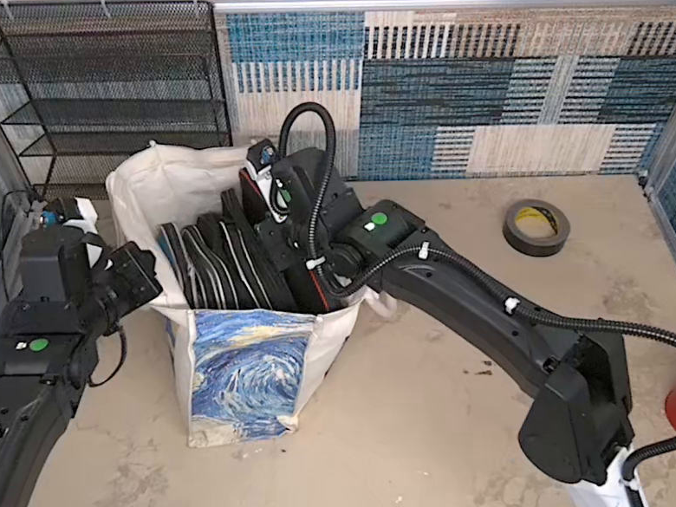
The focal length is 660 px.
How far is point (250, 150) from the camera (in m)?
0.77
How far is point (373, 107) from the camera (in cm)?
114.6
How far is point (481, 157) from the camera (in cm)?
123.9
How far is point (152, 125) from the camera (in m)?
1.16
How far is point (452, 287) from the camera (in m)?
0.60
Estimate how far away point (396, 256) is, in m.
0.61
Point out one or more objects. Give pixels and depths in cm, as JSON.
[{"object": "white canvas starry night bag", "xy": [241, 377], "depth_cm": 81.6}, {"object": "black wire mesh shelf", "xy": [79, 88], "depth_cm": 110.2}, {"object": "black corrugated cable conduit", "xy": [286, 138], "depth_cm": 74.4}]
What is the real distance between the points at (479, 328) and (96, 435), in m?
0.60
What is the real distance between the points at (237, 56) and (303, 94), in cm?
13.0
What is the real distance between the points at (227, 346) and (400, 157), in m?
0.61
